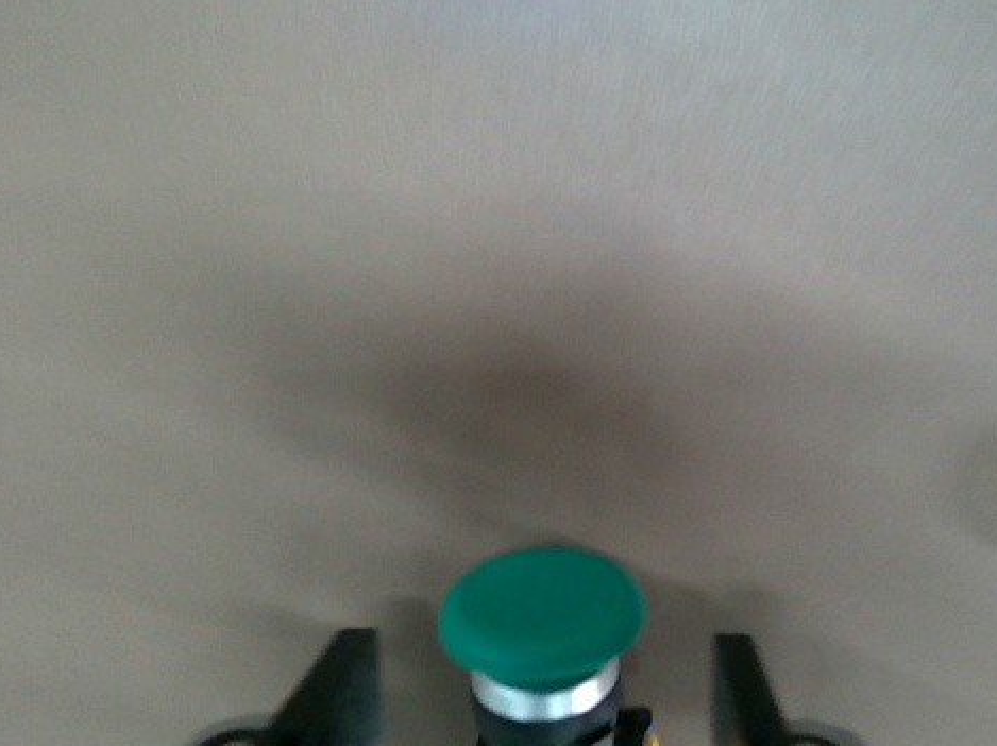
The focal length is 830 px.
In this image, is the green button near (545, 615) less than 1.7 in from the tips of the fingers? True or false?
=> True
